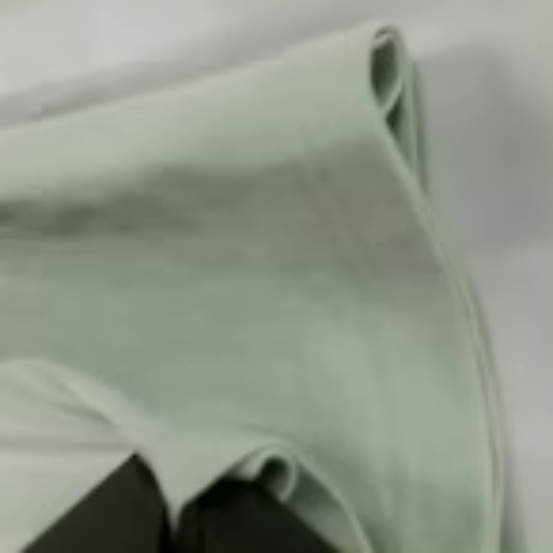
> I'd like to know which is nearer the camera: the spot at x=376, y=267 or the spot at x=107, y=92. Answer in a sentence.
The closer one is the spot at x=376, y=267.
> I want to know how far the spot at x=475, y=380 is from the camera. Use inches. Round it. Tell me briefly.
About 8 in from the camera.
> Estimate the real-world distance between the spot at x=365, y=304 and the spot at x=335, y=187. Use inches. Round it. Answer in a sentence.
It's about 1 in.
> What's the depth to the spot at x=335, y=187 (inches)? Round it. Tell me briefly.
About 8 in from the camera.
